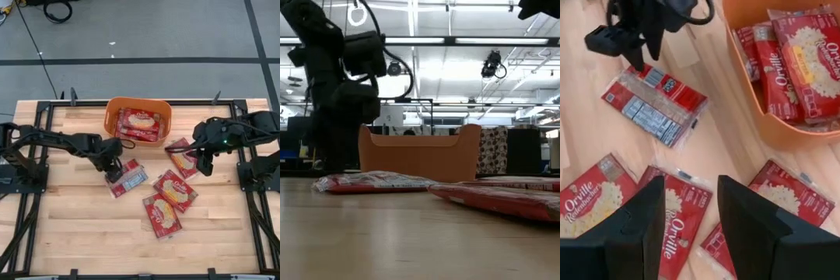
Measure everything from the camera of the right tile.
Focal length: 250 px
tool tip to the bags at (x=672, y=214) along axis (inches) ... 7.9
